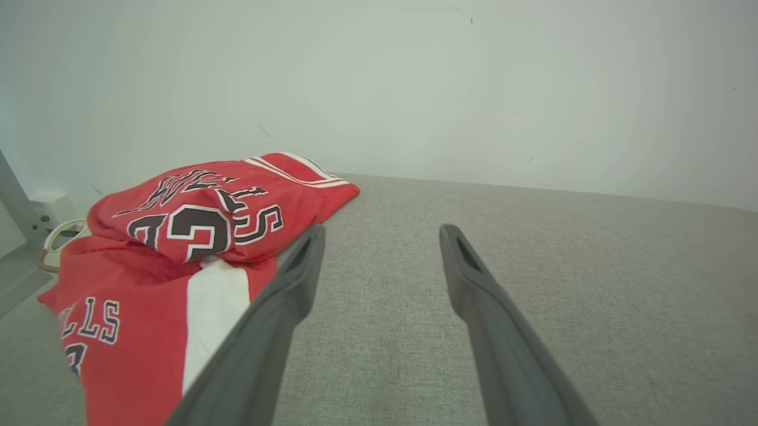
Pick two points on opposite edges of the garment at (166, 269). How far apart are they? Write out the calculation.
Actual size ≈ 25.0 cm
Opposite edges: (77, 374), (263, 156)
Size in the image = √((263 - 77)² + (374 - 156)²) = 287 px
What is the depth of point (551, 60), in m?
0.520
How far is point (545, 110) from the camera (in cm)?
55.9
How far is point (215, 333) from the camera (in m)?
0.180
